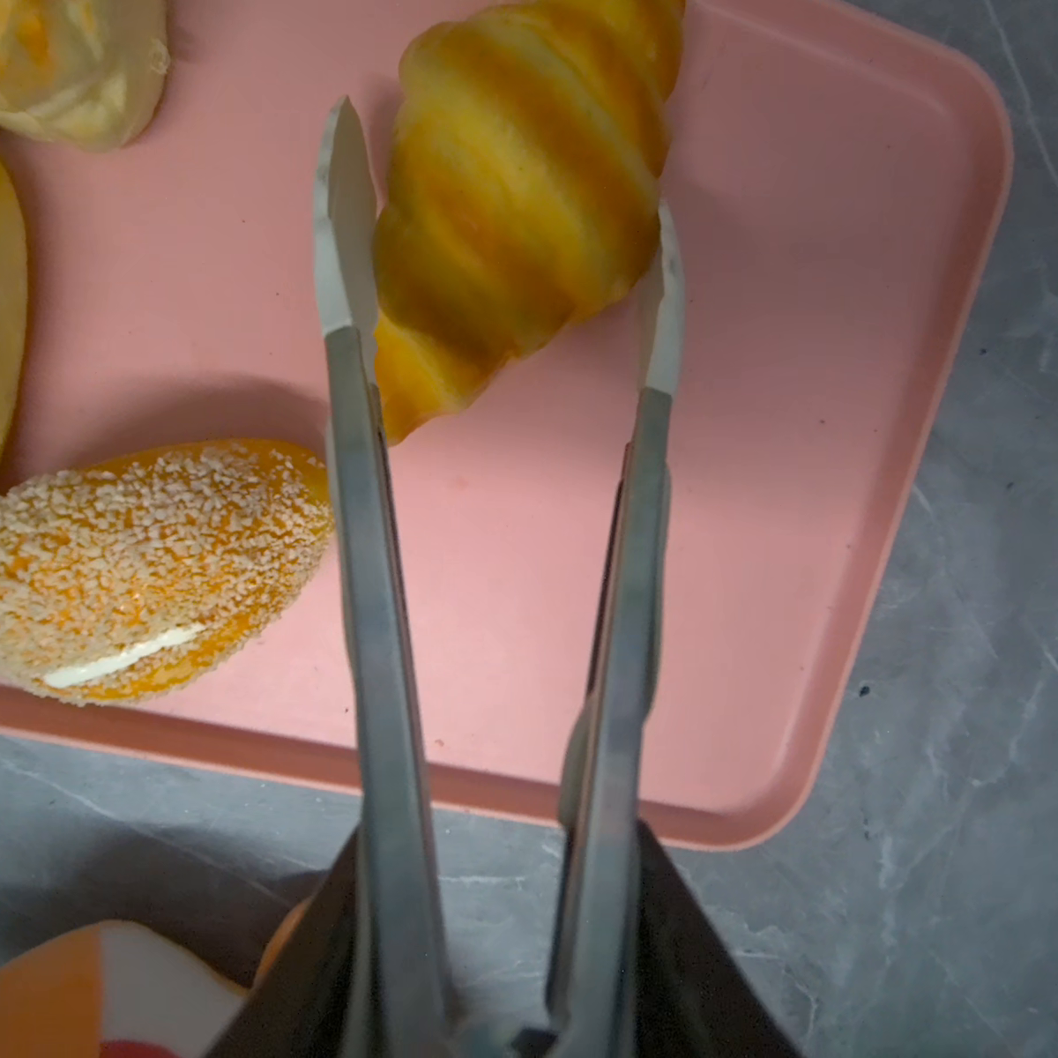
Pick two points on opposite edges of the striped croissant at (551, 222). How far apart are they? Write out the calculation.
Real span ≈ 7.4 cm
Opposite edges: (386, 202), (659, 236)
Span in pixels = sqrt((659 - 386)^2 + (236 - 202)^2) = 275 px
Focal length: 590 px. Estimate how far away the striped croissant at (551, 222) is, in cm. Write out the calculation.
Depth = focal length * real span / span in pixels = 590 * 7.4 / 275 = 15.9 cm
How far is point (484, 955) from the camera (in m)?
0.239
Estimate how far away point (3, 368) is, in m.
0.163
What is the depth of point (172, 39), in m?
0.173
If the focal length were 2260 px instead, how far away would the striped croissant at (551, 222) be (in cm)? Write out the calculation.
Depth = focal length * real span / span in pixels = 2260 * 7.4 / 275 = 60.8 cm
